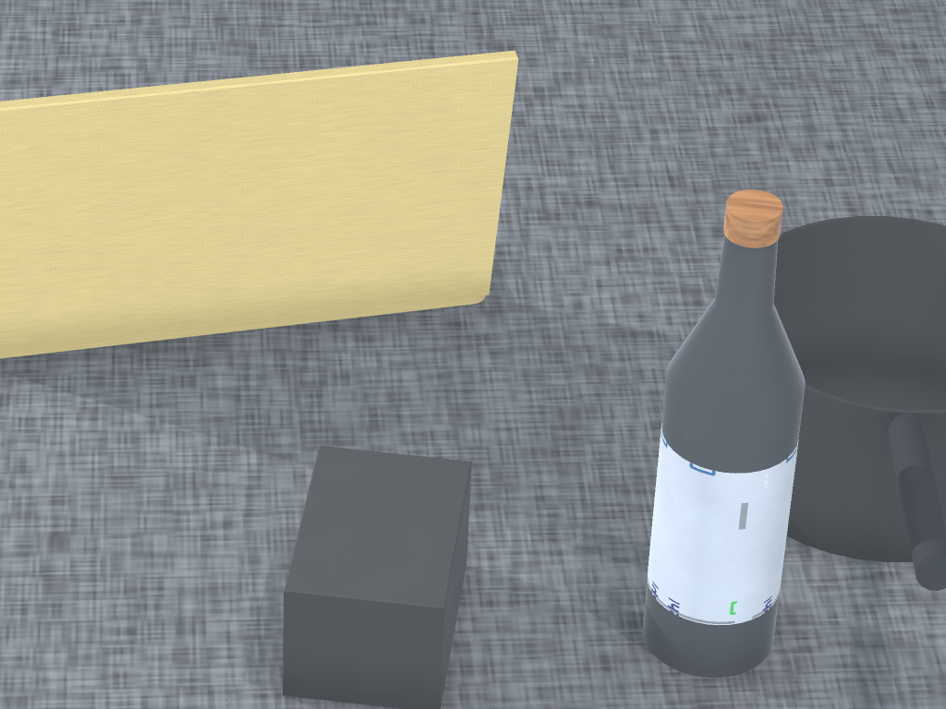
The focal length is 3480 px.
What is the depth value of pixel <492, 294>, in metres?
2.27 m
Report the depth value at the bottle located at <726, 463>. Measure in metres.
1.89 m
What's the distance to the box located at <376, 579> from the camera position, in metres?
1.92 m
